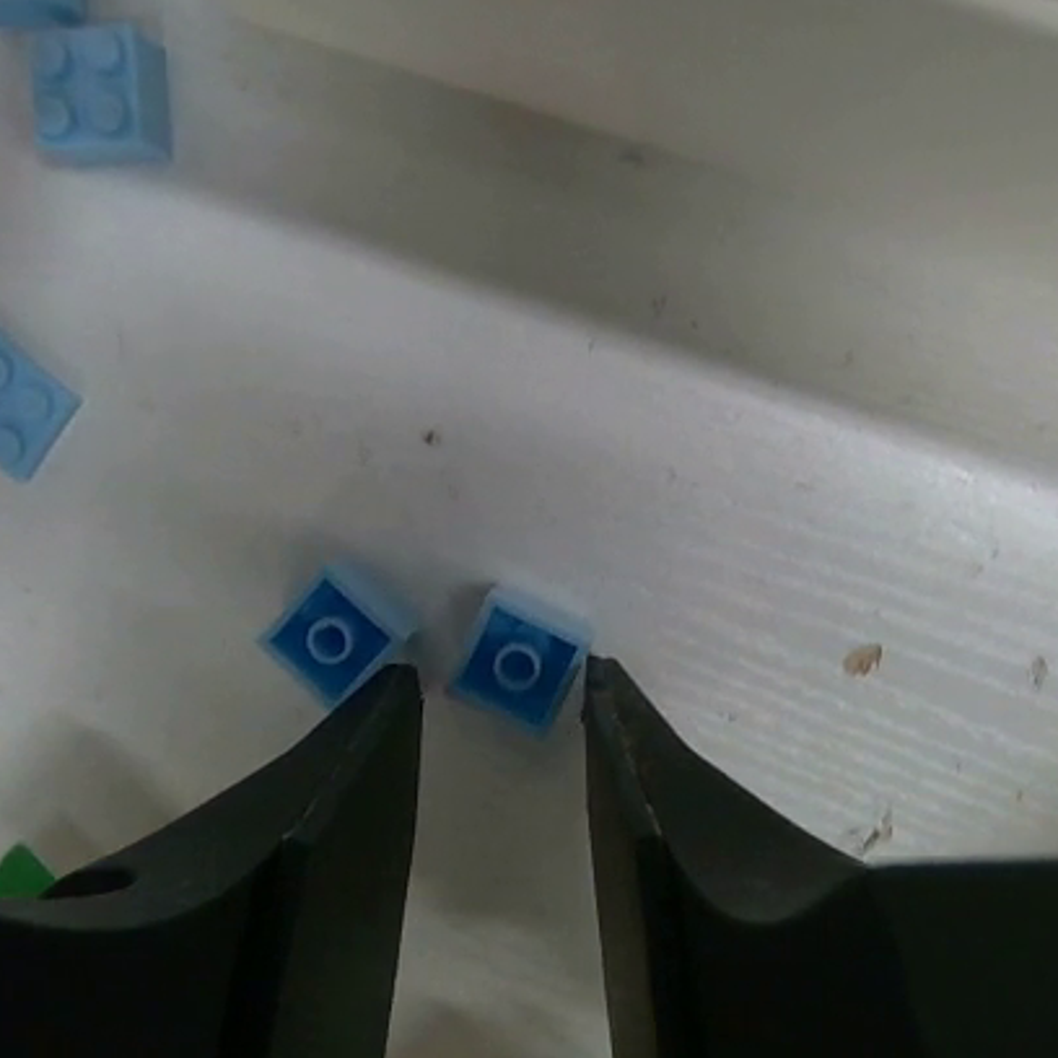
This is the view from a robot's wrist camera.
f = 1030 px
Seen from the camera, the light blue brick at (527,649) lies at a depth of 14 cm.
